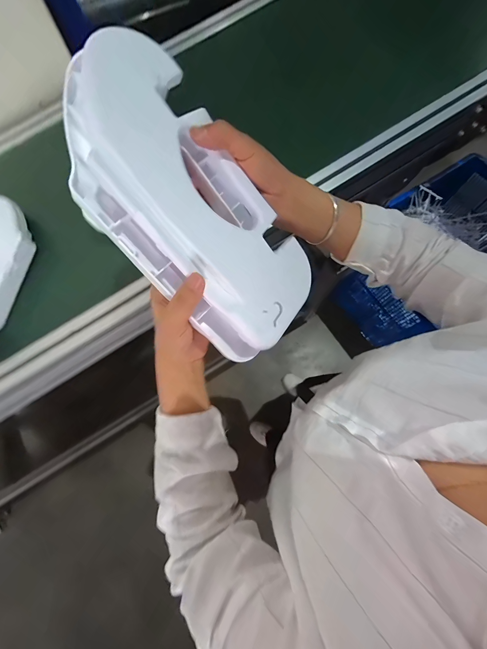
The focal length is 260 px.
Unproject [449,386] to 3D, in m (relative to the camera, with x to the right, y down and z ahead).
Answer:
(0.170, 0.051, 0.215)

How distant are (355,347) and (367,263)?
1.307 meters

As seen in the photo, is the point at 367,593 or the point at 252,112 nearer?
the point at 367,593

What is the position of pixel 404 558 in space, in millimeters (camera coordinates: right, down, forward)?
(94, 137, 153)

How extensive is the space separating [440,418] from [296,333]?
1.346m

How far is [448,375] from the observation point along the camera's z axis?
224mm

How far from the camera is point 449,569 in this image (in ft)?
0.457

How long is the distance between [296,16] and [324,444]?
1057 millimetres

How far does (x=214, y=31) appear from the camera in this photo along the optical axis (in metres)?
0.797

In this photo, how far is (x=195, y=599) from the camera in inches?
9.39

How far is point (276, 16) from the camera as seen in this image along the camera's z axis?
72.5cm

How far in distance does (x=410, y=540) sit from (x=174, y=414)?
210 mm

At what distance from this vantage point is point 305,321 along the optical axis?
60.80 inches

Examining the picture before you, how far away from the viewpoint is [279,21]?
732 millimetres

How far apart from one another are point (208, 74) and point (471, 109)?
842 millimetres

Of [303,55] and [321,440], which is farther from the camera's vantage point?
[303,55]

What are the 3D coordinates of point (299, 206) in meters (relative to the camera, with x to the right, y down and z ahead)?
(0.061, -0.128, 0.283)

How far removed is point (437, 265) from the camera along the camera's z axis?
29.9 cm

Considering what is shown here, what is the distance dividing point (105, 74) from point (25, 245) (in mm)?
346

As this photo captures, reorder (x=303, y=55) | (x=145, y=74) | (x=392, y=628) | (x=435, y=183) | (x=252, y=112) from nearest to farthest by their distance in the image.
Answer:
(x=392, y=628), (x=145, y=74), (x=303, y=55), (x=252, y=112), (x=435, y=183)

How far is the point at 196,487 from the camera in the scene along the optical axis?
26.9cm

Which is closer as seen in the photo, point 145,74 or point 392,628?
point 392,628

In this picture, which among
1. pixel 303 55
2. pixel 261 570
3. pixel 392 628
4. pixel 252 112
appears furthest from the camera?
pixel 252 112
